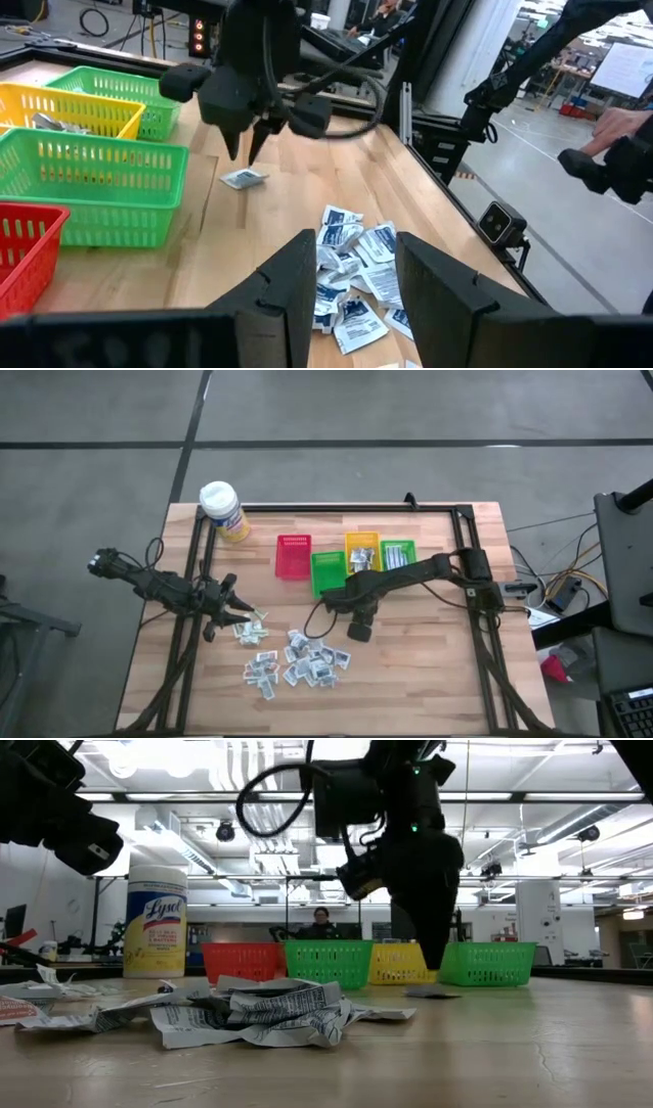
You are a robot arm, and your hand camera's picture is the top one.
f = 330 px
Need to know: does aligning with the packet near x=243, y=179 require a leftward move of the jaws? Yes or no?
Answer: yes
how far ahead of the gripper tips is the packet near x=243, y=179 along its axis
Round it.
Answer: 13 inches
